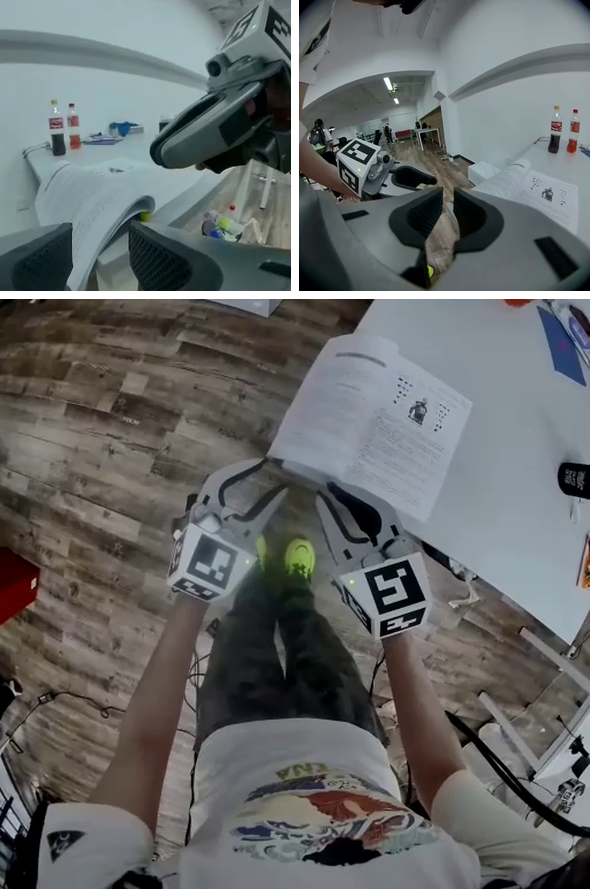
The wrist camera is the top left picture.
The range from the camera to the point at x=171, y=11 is 64 inches.
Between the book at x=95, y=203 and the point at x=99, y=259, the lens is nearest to the point at x=99, y=259.
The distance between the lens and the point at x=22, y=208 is 31 inches.
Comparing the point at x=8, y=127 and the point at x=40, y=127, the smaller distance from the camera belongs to the point at x=8, y=127.
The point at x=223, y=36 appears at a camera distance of 121 inches.
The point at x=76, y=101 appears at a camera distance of 41 inches.
